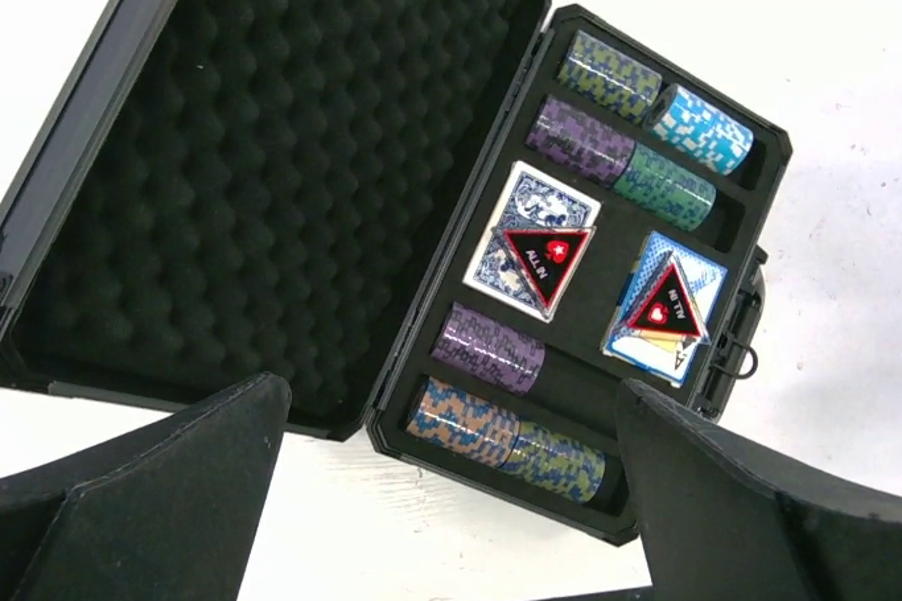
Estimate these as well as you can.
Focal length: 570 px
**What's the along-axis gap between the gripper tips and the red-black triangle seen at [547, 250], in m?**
The red-black triangle seen at [547, 250]: 0.195 m.

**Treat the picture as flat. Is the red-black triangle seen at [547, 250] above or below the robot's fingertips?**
In the picture, the red-black triangle seen at [547, 250] is above the robot's fingertips.

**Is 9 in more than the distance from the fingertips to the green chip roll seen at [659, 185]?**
no

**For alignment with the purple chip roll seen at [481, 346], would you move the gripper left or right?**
My answer: right.

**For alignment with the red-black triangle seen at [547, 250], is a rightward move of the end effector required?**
yes

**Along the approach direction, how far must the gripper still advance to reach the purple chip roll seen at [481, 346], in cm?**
Around 13.9 cm forward.

